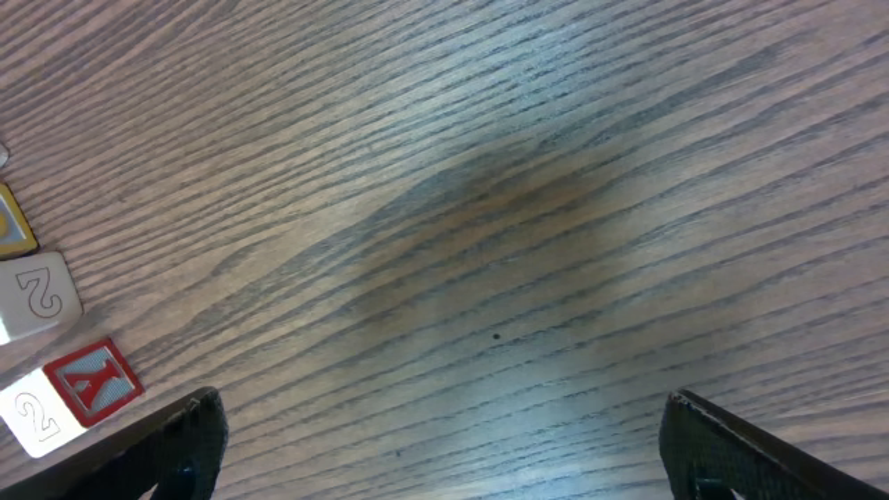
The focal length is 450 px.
What's the distance from the claw tips to the red-bordered block (centimeters)? Format: JSON Answer: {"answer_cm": 16.7}
